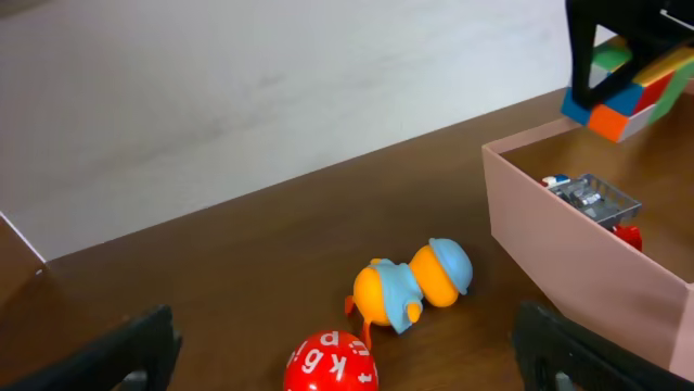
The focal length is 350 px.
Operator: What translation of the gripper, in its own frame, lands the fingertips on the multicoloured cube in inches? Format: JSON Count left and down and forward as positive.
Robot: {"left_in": -7.2, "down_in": -1.2, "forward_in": 5.9}
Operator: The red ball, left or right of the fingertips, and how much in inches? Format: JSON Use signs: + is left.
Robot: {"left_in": 0.4}
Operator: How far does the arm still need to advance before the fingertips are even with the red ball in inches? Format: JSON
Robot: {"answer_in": 3.0}
